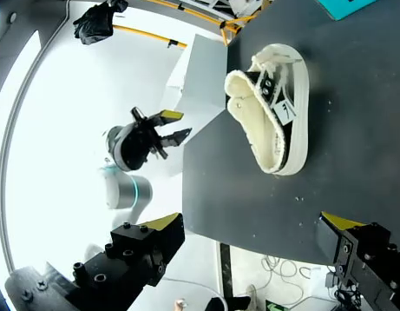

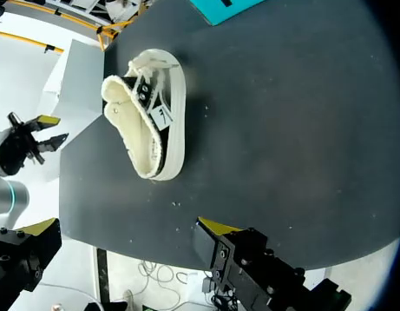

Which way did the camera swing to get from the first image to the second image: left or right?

right

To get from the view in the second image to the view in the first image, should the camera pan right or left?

left

